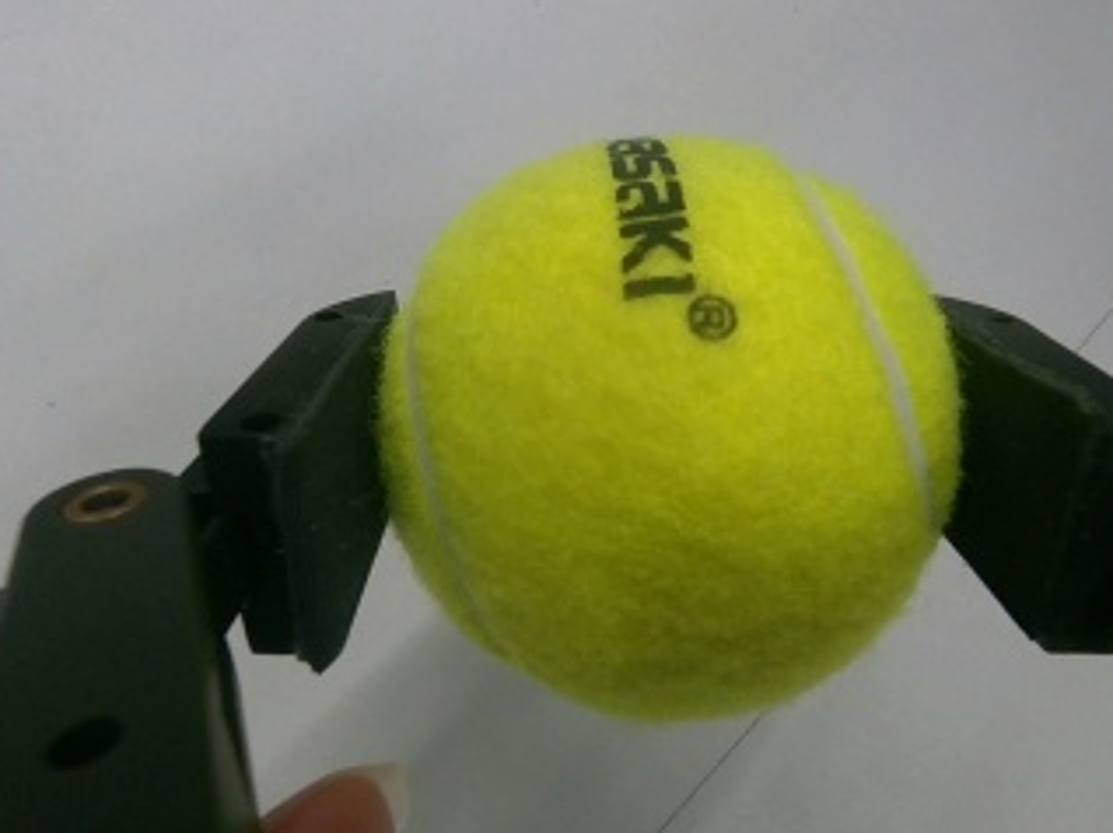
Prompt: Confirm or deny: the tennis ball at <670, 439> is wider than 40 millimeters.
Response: yep

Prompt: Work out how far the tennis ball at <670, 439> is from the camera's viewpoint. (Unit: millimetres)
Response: 73 millimeters.

